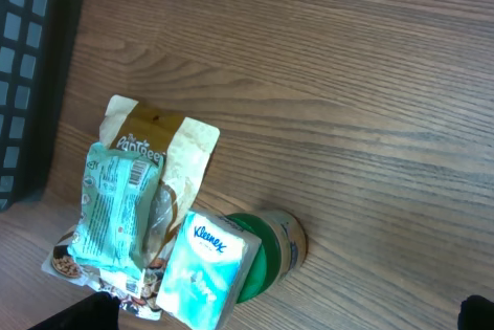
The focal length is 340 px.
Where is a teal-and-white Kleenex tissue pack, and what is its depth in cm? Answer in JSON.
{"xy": [215, 249], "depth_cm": 22.2}
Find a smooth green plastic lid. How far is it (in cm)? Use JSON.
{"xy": [264, 270], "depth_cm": 24.1}
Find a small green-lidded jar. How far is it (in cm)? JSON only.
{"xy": [273, 224], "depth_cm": 27.3}
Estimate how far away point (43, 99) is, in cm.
41.3
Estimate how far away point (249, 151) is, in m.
0.340
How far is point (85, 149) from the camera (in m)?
0.428
